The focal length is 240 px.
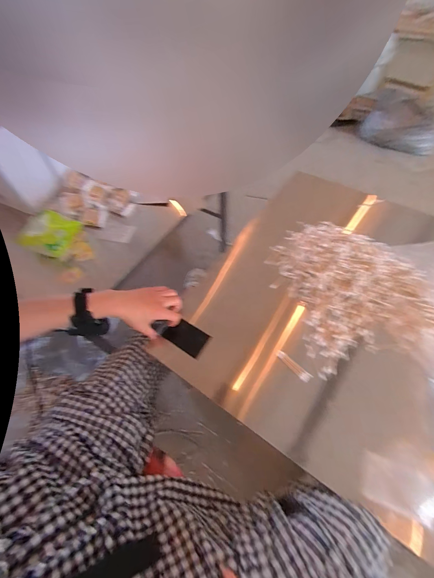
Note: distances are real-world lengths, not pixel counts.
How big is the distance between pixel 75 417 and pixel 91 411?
2.7 centimetres

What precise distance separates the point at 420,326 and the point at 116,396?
662 millimetres

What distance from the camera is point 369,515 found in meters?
0.376

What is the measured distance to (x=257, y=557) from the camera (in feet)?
1.082

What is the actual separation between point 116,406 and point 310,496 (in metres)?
0.381

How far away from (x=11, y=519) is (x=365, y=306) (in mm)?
683

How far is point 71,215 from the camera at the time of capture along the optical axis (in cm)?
76.2

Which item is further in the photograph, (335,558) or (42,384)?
(42,384)

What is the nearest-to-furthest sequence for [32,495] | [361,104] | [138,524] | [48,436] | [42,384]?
1. [32,495]
2. [138,524]
3. [48,436]
4. [42,384]
5. [361,104]

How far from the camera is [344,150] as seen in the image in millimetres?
1719

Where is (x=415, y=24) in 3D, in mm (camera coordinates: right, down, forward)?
(1320, -1765, 1624)

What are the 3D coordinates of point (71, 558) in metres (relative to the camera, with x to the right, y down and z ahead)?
(-0.171, 0.317, 0.286)

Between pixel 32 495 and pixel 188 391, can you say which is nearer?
pixel 32 495

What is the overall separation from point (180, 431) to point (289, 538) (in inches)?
23.91

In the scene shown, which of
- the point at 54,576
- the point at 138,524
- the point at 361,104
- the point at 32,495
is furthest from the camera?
the point at 361,104

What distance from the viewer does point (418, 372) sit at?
1.588ft

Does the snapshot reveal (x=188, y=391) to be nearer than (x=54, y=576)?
No

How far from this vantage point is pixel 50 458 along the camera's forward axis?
1.271 feet

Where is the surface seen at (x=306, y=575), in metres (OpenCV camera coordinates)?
(0.115, 0.372, 0.316)

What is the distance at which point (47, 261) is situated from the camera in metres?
0.691

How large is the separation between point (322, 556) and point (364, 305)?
1.454 ft

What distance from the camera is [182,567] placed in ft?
1.079

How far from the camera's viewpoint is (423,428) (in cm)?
43.2
